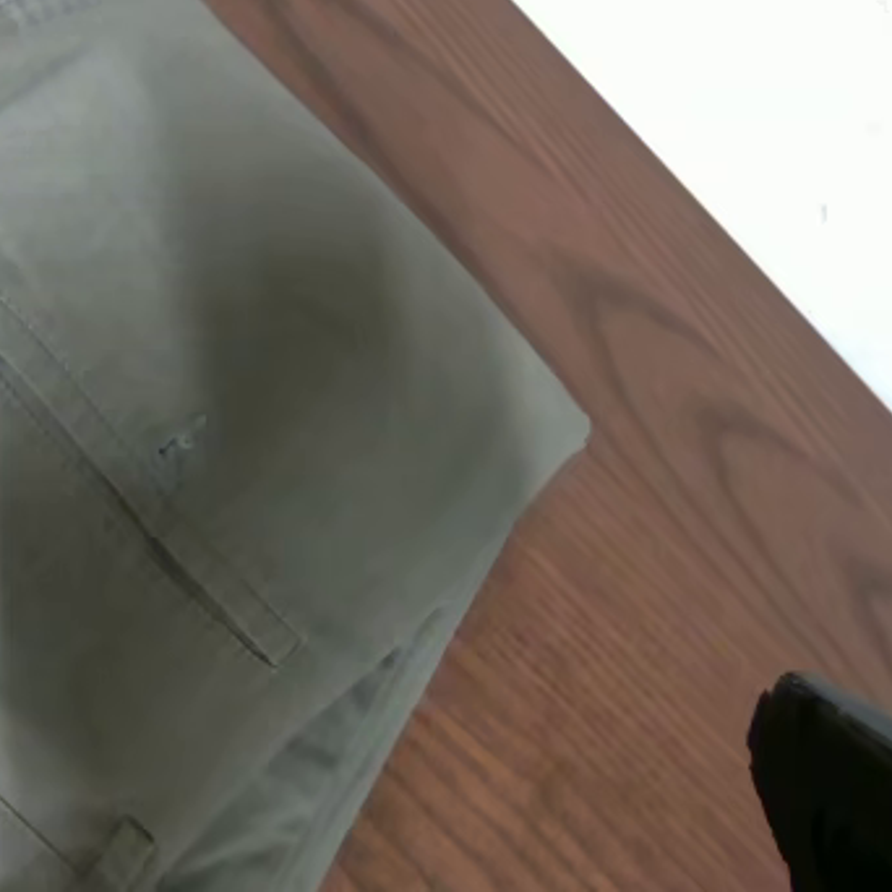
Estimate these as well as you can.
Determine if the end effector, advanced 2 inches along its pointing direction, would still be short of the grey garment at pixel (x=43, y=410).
Yes.
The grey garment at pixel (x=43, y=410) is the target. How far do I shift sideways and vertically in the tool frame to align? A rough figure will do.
Shift 3 inches left and 1 inch down.
